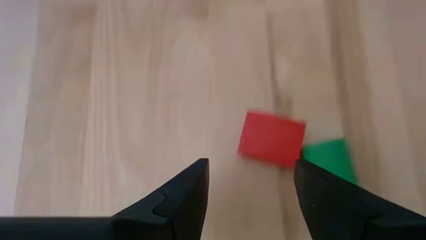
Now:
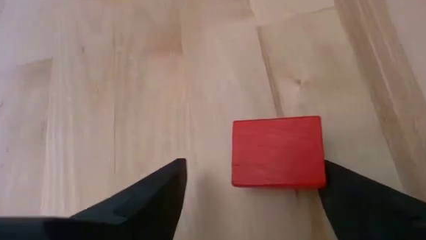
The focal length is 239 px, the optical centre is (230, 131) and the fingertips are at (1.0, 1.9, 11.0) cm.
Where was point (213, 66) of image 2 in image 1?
[229, 38]
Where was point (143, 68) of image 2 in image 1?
[175, 28]
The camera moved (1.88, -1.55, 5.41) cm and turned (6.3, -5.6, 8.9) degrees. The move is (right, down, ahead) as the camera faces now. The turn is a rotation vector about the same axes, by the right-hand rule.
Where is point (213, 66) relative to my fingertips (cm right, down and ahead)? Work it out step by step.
Match in image 1: (229, 38)
Lens distortion: small
With the camera's turn undone = (229, 38) rotated by (-6.3, 5.6, -8.9) degrees = (240, 66)
Parallax in x = 240 − 213 = 27 px
Pixels from centre = 240 − 230 = 10 px
Depth = (focal length × move right − pixels from centre × move ahead) ÷ parallax = (239 × 1.88 − 10 × 5.41) ÷ 27 = (449.32 − 54.1) ÷ 27 = 395.22 ÷ 27 = 14.6 cm
Right of the camera = (x − centre x) × depth ÷ focal length = (213 − 230) × 14.6 ÷ 239 = -1.0 cm
Down from the camera = (y − centre y) × depth ÷ focal length = (66 − 131) × 14.6 ÷ 239 = -4.0 cm
Offset = (right, down, depth) − fingertips = (-1.0, -4.0, 14.6) − (1.0, 1.9, 11.0) = (-2.0, -5.9, 3.6) cm
Between the fingers? no
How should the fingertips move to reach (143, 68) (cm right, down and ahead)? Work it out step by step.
Match in image 1: (175, 28)
Lens distortion: small
With the camera's turn undone = (175, 28) rotated by (-6.3, 5.6, -8.9) degrees = (188, 67)
Parallax in x = 188 − 143 = 45 px
Pixels from centre = 188 − 230 = -42 px
Depth = (focal length × move right − pixels from centre × move ahead) ÷ parallax = (239 × 1.88 − (-42) × 5.41) ÷ 45 = (449.32 − (-227.22)) ÷ 45 = 676.54 ÷ 45 = 15.0 cm
Right of the camera = (x − centre x) × depth ÷ focal length = (143 − 230) × 15.0 ÷ 239 = -5.5 cm
Down from the camera = (y − centre y) × depth ÷ focal length = (68 − 131) × 15.0 ÷ 239 = -4.0 cm
Offset = (right, down, depth) − fingertips = (-5.5, -4.0, 15.0) − (1.0, 1.9, 11.0) = (-6.5, -5.9, 4.0) cm
Between the fingers? no
